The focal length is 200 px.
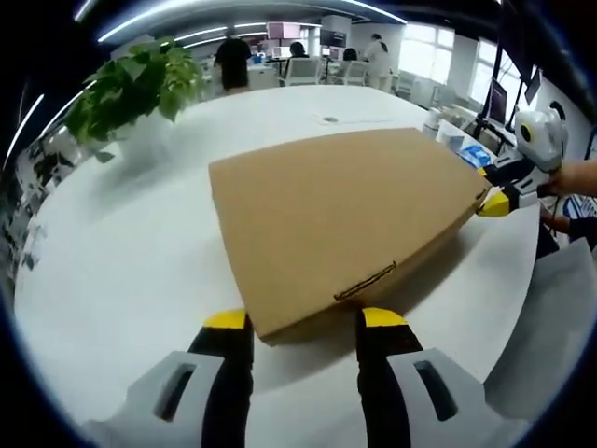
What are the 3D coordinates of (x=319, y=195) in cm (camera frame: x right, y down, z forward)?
(0.9, -1.8, 13.0)

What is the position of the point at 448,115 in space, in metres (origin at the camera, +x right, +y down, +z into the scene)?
(1.788, -1.348, 1.713)

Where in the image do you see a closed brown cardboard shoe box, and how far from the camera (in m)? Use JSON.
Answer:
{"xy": [345, 215], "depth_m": 0.120}

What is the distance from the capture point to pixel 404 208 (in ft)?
0.42

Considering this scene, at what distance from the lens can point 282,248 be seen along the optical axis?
10.4 cm

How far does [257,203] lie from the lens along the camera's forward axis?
0.12 meters

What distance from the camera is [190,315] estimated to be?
15.4 cm

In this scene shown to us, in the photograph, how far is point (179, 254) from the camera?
200mm

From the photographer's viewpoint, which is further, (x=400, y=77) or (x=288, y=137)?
(x=400, y=77)

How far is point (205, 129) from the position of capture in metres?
0.46

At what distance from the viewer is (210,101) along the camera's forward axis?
0.72m

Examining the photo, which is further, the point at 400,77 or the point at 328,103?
the point at 400,77

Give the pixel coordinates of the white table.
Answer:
(112, 252)

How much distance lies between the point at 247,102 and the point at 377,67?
3.38 metres

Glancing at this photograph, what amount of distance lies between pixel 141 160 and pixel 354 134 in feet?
1.51

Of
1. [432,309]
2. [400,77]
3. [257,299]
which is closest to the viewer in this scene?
[257,299]

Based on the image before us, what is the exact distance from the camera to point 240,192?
13.1 cm

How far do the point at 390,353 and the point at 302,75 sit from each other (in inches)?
112.37

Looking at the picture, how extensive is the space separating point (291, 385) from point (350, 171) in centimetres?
18.3
